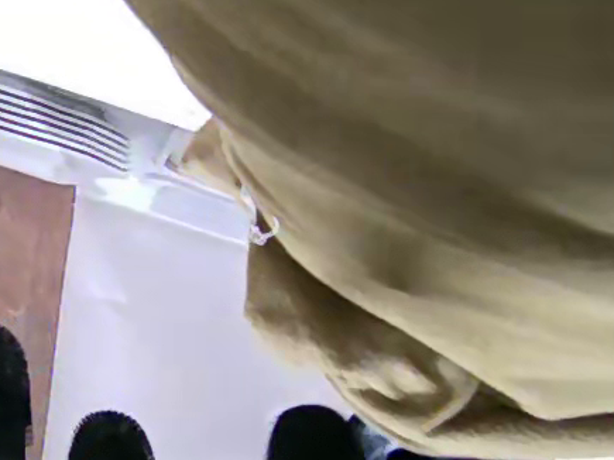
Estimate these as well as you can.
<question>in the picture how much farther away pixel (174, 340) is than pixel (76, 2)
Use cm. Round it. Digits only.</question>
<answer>25</answer>
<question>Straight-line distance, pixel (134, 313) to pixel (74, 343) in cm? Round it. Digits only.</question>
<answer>6</answer>
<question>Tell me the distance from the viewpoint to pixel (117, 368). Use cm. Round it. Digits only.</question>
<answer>59</answer>
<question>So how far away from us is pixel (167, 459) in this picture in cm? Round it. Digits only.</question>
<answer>63</answer>
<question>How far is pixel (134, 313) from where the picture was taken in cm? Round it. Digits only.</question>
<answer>61</answer>
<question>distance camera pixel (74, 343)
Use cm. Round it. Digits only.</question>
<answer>56</answer>
